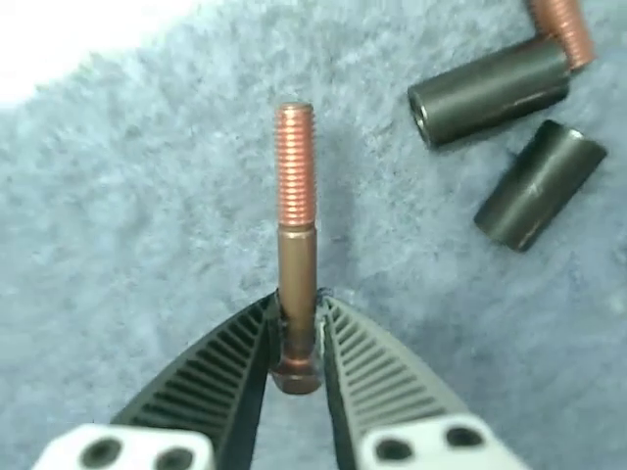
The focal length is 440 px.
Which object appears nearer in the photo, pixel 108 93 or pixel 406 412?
pixel 406 412

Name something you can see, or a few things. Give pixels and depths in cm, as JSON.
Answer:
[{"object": "bolt", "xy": [295, 225], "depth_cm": 9.8}]

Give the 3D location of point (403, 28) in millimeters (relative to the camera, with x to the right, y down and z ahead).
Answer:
(22, -51, 110)

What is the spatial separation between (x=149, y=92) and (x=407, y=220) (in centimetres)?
8.1

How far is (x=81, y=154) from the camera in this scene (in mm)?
128

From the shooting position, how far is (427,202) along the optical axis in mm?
131

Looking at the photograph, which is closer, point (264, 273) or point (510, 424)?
point (264, 273)

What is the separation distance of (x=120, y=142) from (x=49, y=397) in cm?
10.9

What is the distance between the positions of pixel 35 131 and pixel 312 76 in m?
0.080

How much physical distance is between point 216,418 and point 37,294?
10.3 cm

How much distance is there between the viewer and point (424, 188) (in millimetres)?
129

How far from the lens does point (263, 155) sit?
0.413 ft

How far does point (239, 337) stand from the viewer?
106 millimetres

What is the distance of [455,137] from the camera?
0.109 meters

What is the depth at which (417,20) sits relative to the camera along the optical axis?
0.359 feet

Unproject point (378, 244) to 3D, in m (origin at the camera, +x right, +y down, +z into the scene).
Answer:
(0.020, 0.003, 0.137)

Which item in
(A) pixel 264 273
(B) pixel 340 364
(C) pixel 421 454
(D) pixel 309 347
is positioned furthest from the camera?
(A) pixel 264 273

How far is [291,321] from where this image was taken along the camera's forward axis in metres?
0.111
